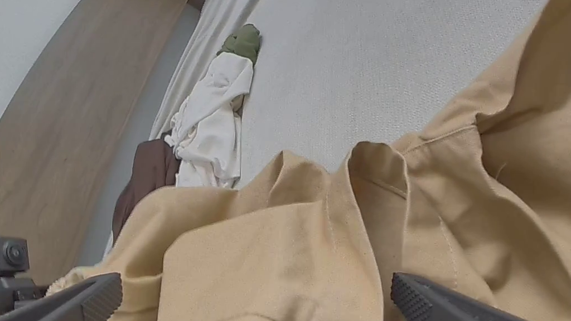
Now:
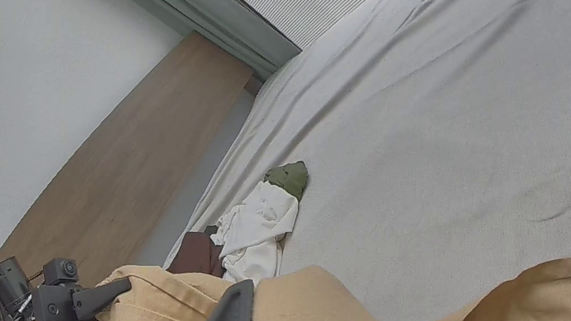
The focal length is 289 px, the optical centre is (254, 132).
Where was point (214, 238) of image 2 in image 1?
[169, 138]
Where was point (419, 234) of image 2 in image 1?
[408, 18]
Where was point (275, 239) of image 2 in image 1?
[229, 105]
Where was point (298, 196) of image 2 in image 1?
[252, 57]
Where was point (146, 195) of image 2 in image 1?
[98, 125]
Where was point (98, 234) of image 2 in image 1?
[54, 176]
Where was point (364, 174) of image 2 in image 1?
[324, 1]
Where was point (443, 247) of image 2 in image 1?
[445, 15]
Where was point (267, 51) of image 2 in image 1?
out of view
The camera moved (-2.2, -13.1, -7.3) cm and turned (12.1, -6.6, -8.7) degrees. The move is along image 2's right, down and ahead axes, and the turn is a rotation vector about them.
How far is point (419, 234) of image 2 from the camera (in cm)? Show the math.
In image 1: (408, 18)
Lens distortion: too large to triangulate
Depth ≈ 26.5 cm
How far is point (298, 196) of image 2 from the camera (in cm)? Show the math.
In image 1: (252, 57)
Lens distortion: small
Without the rotation = (252, 57) rotated by (-12.1, 6.6, 8.7) degrees = (292, 122)
Parallax in y = 122 − 196 = -74 px
Pixels from centre = 122 − 132 = -10 px
Depth = (focal length × move down − pixels from centre × move ahead) / parallax = (289 × (-13.1) − (-10) × (-7.3)) / (-74) = (-3785.9 − 73) / (-74) = -3858.9 / (-74) = 52.1 cm
